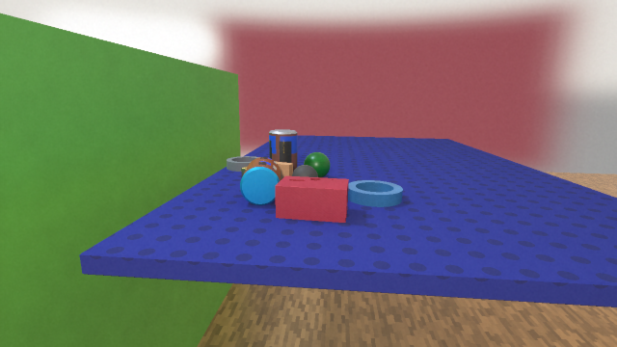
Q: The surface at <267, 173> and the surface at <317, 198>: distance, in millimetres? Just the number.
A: 116
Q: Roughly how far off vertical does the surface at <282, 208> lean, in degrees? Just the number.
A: 0
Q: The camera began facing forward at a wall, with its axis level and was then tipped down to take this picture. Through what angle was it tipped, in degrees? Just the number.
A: 13
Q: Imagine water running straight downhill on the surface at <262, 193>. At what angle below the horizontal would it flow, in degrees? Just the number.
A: 90
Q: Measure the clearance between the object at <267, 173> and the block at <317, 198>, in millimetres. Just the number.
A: 7
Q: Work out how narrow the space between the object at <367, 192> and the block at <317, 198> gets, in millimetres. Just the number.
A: 36
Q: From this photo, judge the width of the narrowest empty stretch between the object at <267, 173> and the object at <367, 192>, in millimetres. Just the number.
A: 134
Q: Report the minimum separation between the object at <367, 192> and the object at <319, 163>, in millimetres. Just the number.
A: 110
